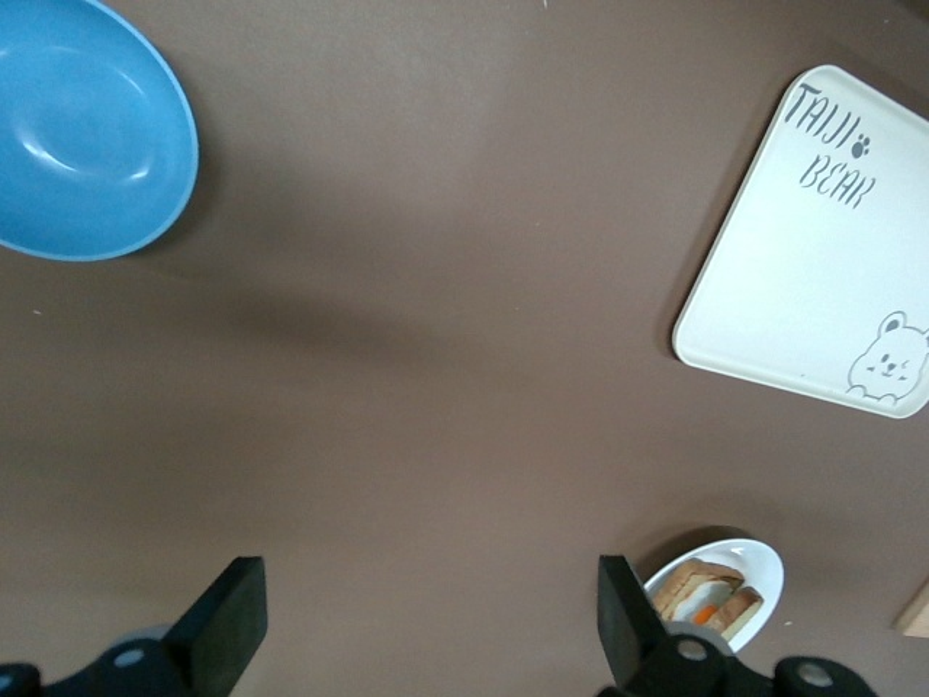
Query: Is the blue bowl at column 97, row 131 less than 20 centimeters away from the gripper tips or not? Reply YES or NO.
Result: NO
